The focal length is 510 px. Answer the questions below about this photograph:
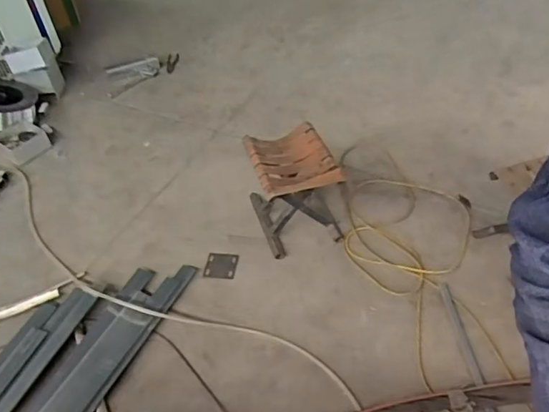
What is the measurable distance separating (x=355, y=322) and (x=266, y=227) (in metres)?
0.46

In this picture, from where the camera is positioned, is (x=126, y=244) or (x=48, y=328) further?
(x=126, y=244)

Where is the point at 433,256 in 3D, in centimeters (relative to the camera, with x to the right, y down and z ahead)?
(53.0, 16.8, 169.6)

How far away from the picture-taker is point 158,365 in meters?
1.46

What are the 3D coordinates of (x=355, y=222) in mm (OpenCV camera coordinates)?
(289, 60, 1816)

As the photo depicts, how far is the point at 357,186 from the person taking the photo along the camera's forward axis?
1954 mm

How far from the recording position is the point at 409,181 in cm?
199.7

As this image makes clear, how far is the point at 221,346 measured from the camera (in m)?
1.49

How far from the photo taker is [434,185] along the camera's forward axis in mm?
1974

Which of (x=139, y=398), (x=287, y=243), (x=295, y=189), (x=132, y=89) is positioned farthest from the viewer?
(x=132, y=89)

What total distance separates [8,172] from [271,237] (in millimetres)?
1254

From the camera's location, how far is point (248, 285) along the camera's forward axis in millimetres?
1640

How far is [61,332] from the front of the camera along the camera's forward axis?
156.7 cm

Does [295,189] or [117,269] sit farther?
[117,269]

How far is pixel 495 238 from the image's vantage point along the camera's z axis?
1.75m

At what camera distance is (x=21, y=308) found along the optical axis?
65.55 inches

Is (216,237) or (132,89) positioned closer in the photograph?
(216,237)

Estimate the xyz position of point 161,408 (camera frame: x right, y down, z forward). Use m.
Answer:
(-0.303, 0.543, 1.382)

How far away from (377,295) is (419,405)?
0.38m

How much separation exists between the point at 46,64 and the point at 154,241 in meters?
1.28

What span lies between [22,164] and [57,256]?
2.335 feet

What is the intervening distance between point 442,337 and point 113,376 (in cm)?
93.8

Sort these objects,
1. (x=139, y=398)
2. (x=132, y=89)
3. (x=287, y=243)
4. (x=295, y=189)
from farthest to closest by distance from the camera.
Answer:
1. (x=132, y=89)
2. (x=287, y=243)
3. (x=295, y=189)
4. (x=139, y=398)
